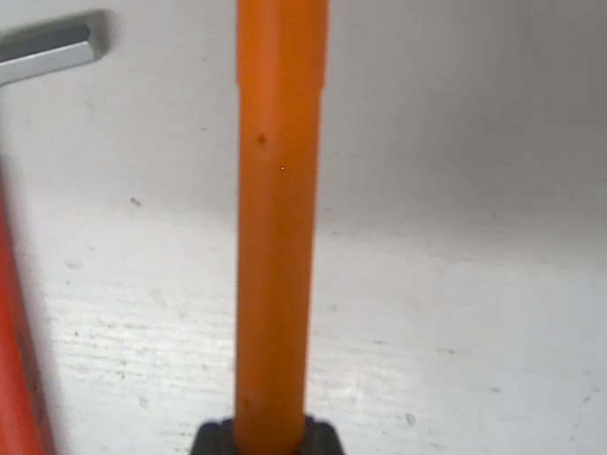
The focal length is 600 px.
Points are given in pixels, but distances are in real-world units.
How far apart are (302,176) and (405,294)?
11.2cm

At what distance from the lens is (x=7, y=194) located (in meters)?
0.171

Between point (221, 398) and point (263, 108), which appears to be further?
point (221, 398)

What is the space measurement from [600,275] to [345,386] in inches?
3.03

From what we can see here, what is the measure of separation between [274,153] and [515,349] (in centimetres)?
13.4

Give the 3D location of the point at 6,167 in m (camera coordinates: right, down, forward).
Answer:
(-0.088, -0.017, 0.170)

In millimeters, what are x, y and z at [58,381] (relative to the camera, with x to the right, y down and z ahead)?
(-75, 42, 185)

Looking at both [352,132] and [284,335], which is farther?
[352,132]

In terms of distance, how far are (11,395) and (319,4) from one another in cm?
15.1

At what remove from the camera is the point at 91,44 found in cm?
15.7

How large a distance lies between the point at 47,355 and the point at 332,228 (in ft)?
0.306

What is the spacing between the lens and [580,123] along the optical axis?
0.559 ft

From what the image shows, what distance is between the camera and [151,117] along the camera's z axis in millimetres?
167

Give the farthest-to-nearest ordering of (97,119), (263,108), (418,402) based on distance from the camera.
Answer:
(418,402), (97,119), (263,108)

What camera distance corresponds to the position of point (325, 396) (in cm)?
18.7

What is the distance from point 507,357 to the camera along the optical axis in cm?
18.5

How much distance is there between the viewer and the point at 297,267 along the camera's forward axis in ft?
0.257

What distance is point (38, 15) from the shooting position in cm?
16.0

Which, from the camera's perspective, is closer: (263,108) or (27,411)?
(263,108)

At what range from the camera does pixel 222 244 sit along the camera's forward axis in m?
0.176

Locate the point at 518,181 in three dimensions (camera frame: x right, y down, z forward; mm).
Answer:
(59, -13, 174)

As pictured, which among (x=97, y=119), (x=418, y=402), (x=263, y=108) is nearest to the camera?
(x=263, y=108)

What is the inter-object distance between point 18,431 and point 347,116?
0.125m
